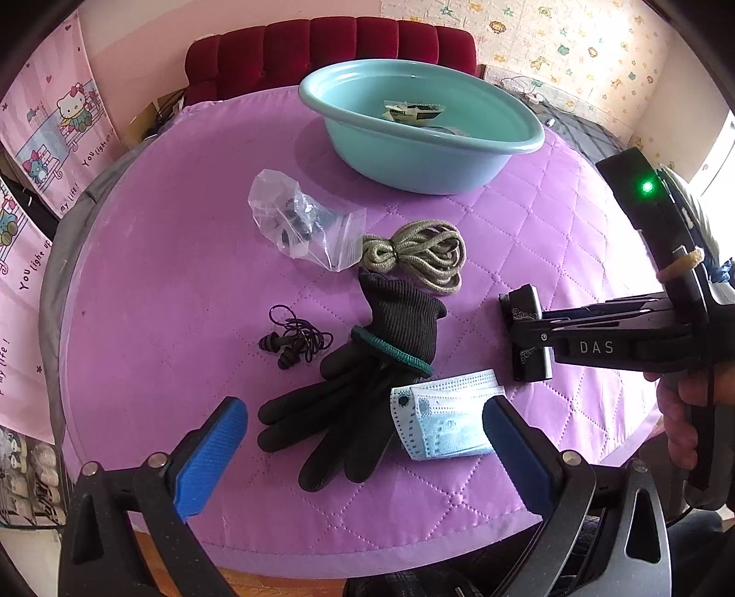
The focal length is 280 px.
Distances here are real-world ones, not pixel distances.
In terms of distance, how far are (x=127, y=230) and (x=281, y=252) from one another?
214 millimetres

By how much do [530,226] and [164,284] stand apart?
1.247 feet

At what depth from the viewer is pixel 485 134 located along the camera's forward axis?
0.973 feet

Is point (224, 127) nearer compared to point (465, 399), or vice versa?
point (465, 399)

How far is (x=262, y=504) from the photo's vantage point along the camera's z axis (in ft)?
0.501

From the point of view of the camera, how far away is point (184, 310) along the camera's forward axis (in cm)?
20.6

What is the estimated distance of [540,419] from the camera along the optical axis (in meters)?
0.182

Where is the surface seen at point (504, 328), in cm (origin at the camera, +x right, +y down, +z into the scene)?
(11.8, 0.9, 21.4)

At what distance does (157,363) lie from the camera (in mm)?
186

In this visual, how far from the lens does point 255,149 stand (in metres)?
0.300

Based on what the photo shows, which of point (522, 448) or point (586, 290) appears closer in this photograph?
point (522, 448)

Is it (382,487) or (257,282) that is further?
(257,282)

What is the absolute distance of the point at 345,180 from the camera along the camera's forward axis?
278mm

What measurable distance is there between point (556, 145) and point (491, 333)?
436 millimetres

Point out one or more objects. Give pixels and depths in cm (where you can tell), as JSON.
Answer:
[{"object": "clear bag", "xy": [299, 224]}, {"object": "black glove", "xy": [398, 321], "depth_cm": 16.5}, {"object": "teal basin", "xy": [414, 165], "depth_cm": 21.7}, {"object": "pale blue face mask", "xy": [450, 423], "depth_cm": 14.4}, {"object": "roll", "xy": [520, 301], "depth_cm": 20.5}, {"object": "coiled olive rope", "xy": [417, 253]}]

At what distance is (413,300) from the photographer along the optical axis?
0.558 feet

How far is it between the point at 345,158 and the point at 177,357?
0.821 ft

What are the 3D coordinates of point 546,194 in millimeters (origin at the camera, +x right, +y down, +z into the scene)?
(241, -161, 287)
